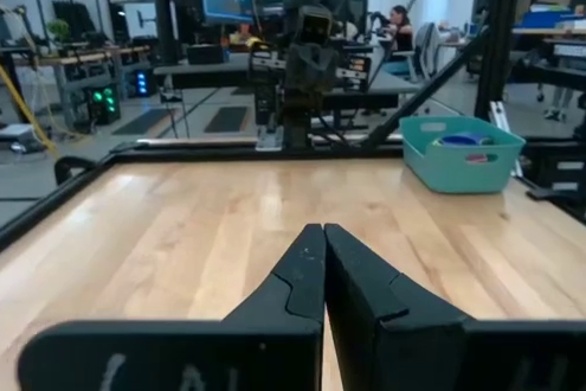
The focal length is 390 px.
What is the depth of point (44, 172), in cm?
321.6
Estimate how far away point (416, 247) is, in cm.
44.5
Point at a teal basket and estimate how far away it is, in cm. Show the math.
Position in the image: (446, 166)
Edges: (404, 154), (519, 154)
Span in pixels = 519 - 404 = 115 px
Real span ~ 17.6 cm
Distance = focal length * real span / span in pixels = 390 * 17.6 / 115 = 59.7 cm
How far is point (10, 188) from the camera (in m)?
2.894
